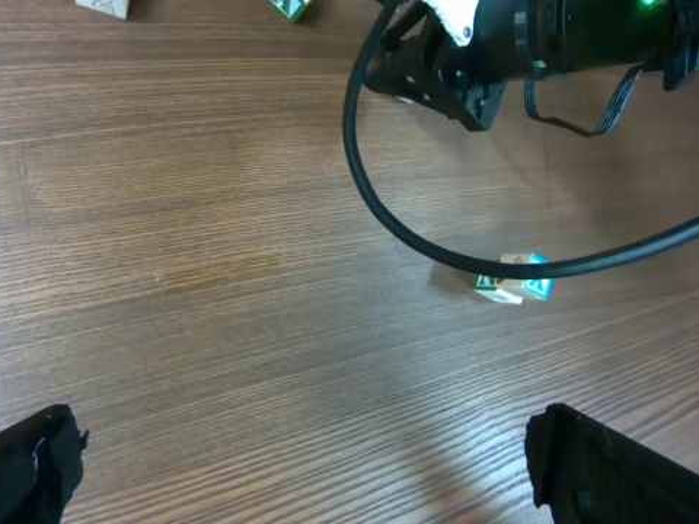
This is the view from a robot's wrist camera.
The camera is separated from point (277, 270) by 14 inches.
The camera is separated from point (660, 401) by 22 inches.
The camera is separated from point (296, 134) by 14 inches.
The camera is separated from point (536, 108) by 19 inches.
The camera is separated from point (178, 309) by 12 inches.
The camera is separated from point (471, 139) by 17 inches.
